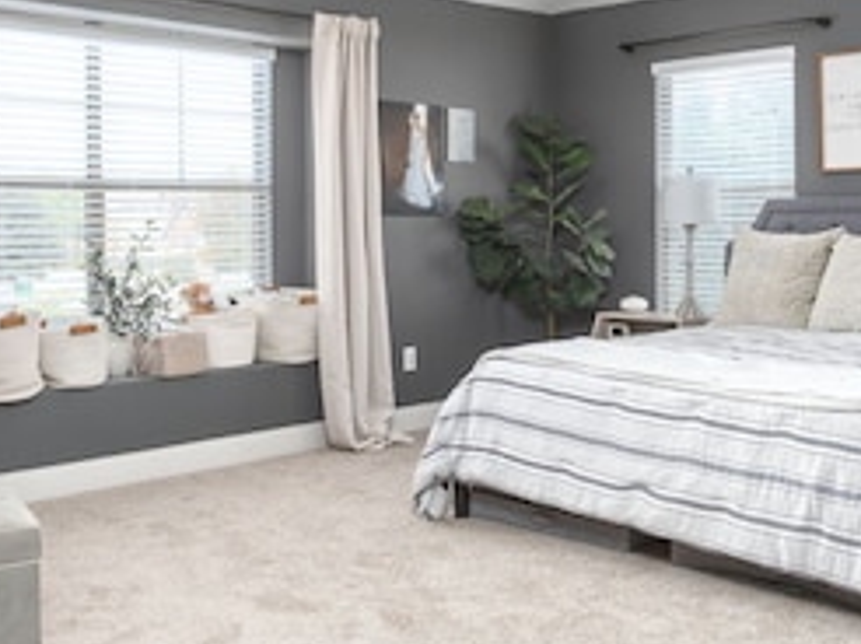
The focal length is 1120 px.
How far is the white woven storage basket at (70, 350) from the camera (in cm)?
470.3
